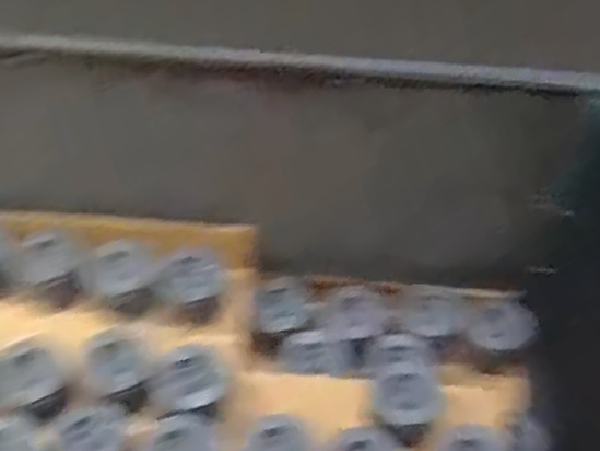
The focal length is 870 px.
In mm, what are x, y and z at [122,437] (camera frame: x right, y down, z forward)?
(-223, 267, 1075)

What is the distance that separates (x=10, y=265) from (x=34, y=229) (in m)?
0.065

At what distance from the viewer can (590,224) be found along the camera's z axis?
1.120 meters

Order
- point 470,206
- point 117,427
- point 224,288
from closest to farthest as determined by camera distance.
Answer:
point 117,427
point 224,288
point 470,206

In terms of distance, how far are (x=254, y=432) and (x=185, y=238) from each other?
0.280 m

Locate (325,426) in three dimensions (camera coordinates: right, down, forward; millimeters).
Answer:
(34, 271, 1148)

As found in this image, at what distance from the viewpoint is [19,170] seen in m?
1.148

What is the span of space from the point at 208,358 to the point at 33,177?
32.9 cm

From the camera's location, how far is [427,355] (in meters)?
1.270

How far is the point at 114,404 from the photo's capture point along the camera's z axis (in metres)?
1.086

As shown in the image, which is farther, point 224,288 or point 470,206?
point 470,206

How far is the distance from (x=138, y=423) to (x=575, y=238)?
62.6 centimetres

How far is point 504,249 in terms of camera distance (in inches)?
51.61

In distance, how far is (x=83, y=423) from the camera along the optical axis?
1.089 m

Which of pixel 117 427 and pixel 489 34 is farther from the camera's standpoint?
pixel 489 34

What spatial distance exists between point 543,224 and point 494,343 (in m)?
0.217

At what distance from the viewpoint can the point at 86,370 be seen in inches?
43.25

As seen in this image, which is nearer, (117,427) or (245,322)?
(117,427)

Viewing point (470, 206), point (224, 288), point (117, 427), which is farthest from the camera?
point (470, 206)

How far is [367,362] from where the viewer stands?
47.73 inches

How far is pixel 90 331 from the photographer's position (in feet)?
3.736

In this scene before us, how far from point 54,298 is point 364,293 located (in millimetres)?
470

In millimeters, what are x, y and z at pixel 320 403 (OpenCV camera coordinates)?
(28, 237, 1137)
